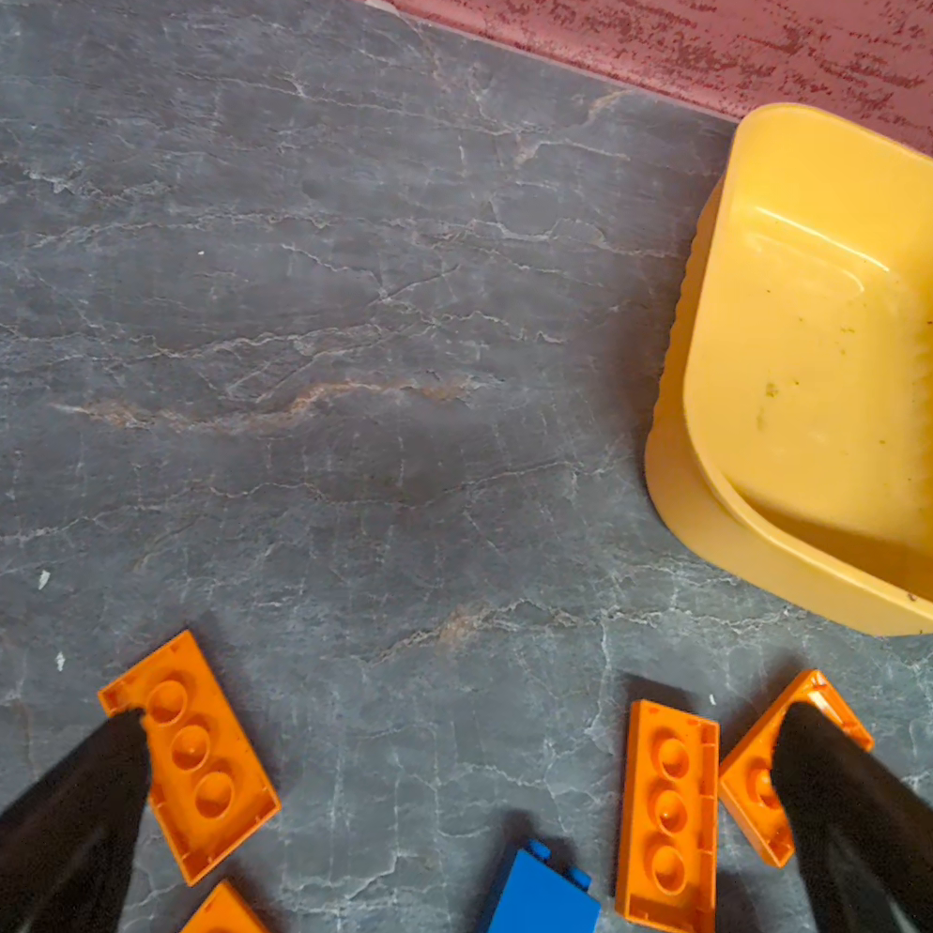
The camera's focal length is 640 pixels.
[request] In the image, which direction should the dark blue lego @ (541, 911) be nudged to increase its distance from the small orange brick @ (747, 794), left or right?
[reply] left
[request] Which way, right or left in the camera view, would the small orange brick @ (747, 794) need to slide to close the horizontal gap with the dark blue lego @ (541, 911)?
[reply] left
